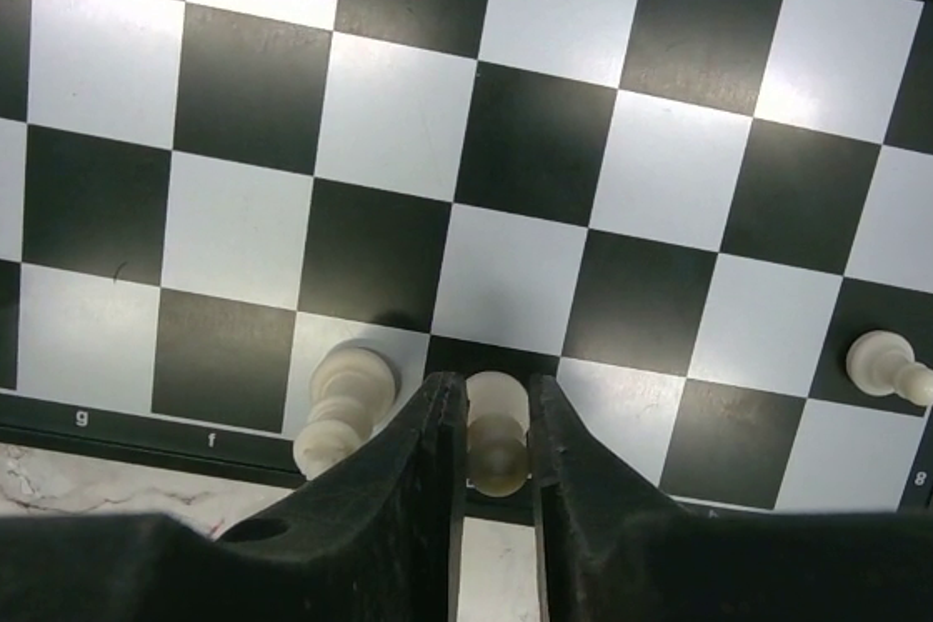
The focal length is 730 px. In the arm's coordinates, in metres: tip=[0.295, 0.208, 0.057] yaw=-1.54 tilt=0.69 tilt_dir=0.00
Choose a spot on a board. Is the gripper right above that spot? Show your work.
Board: at (618, 145)
Spot straight below the gripper: (497, 359)
Offset right in the image ≈ 0.028 m
Offset up in the image ≈ 0.050 m
Image right, in the arm's axes = (cos(yaw), sin(yaw)) = (cos(-1.54), sin(-1.54)) = (0.031, -1.000)
Image up, in the arm's axes = (-sin(yaw), cos(yaw)) = (1.000, 0.031)
Move = offset right · image right + offset up · image up = 0.028 · (0.031, -1.000) + 0.050 · (1.000, 0.031) = (0.051, -0.026) m
New position = tip + move = (0.295, 0.208) + (0.051, -0.026) = (0.346, 0.182) m
Length of the move = √(0.051² + (-0.026)²) = 0.057 m
Lined up (within 0.02 m)? 0.057 ≥ 0.02, so no
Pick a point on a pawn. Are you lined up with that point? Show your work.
Pawn: at (883, 369)
Spot straight below the gripper: (497, 359)
Offset right in the image ≈ 0.091 m
Offset up in the image ≈ -0.002 m
Image right, in the arm's axes = (cos(yaw), sin(yaw)) = (cos(-1.54), sin(-1.54)) = (0.031, -1.000)
Image up, in the arm's axes = (-sin(yaw), cos(yaw)) = (1.000, 0.031)
Move = offset right · image right + offset up · image up = 0.091 · (0.031, -1.000) + (-0.002) · (1.000, 0.031) = (0.001, -0.091) m
New position = tip + move = (0.295, 0.208) + (0.001, -0.091) = (0.296, 0.117) m
Length of the move = √(0.001² + (-0.091)²) = 0.091 m
Lined up (within 0.02 m)? 0.091 ≥ 0.02, so no
